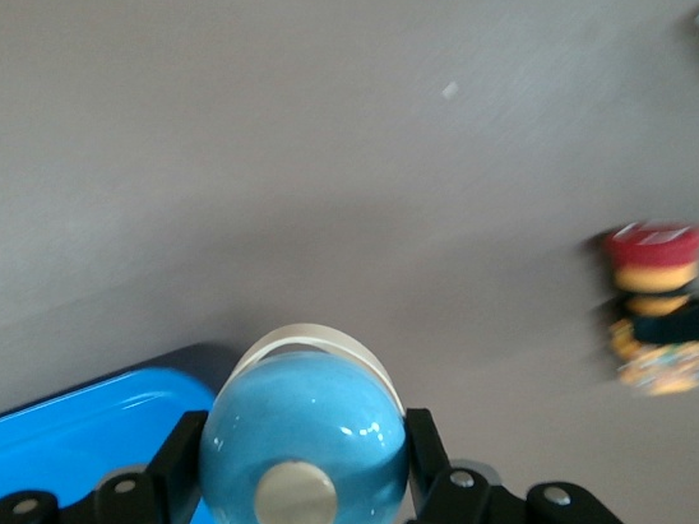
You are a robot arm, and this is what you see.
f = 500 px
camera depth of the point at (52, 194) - 26.0 cm
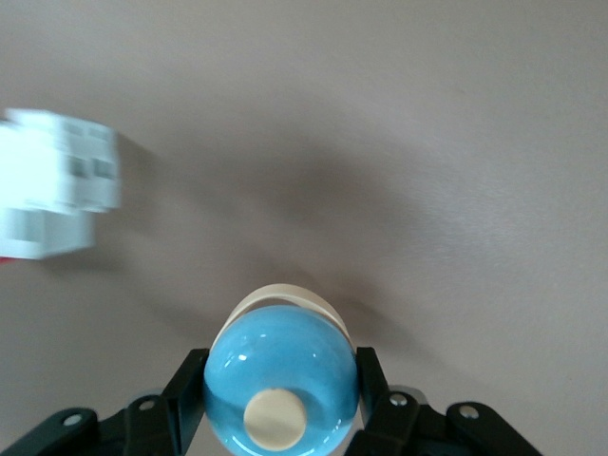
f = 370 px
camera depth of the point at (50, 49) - 18.9 cm
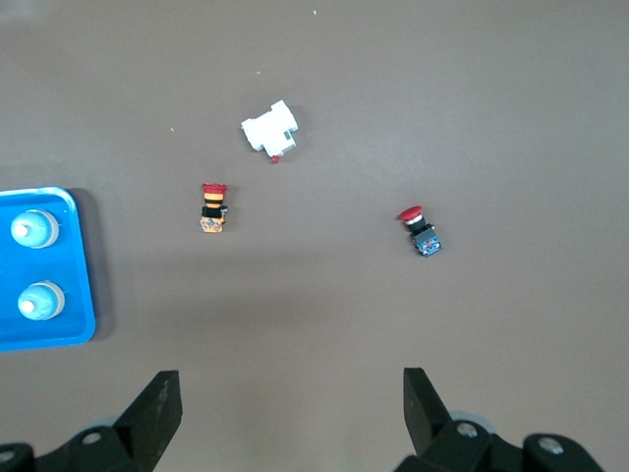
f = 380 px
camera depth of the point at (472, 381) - 65.5 cm
